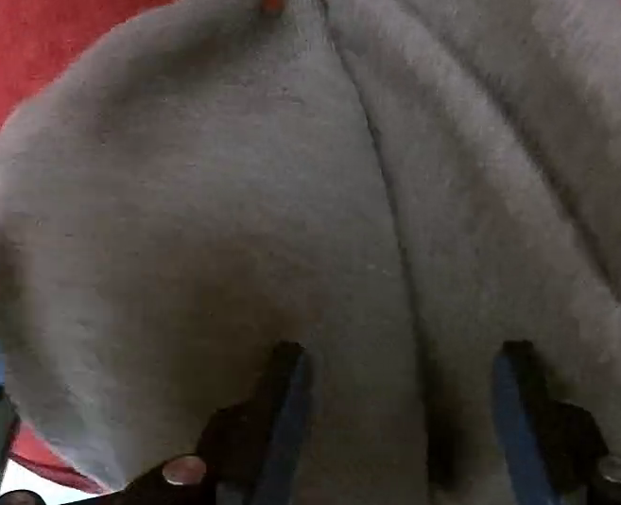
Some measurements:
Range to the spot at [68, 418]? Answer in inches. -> about 5.1 inches
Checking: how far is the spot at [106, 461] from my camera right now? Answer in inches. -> about 5.0 inches
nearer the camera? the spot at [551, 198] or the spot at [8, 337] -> the spot at [551, 198]
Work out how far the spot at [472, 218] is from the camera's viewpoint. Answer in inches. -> about 5.0 inches
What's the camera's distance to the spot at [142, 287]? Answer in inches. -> about 5.2 inches
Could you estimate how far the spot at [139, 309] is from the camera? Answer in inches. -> about 5.1 inches
